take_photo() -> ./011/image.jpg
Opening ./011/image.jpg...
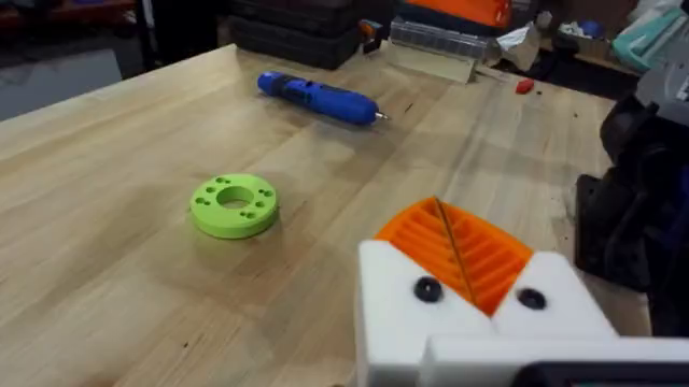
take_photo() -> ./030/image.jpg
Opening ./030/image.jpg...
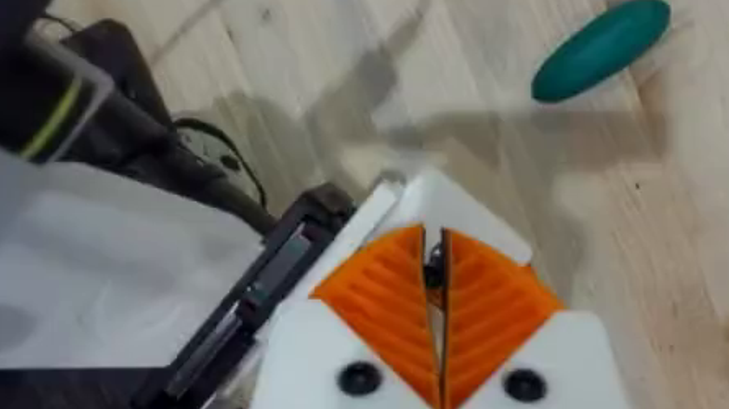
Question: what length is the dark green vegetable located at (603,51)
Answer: About 9.2cm, I think.

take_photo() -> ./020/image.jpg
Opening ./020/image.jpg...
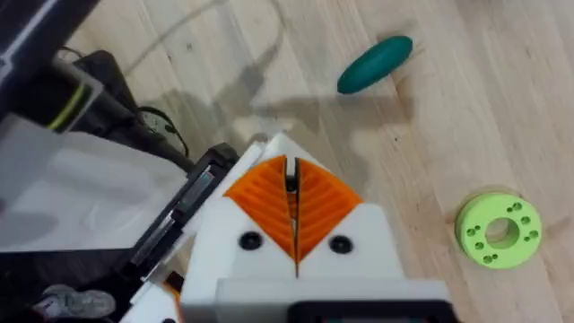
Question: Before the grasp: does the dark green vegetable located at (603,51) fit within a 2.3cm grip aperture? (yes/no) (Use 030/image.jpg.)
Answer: no

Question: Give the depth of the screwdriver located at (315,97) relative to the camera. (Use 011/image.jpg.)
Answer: Its depth is about 60.6cm.

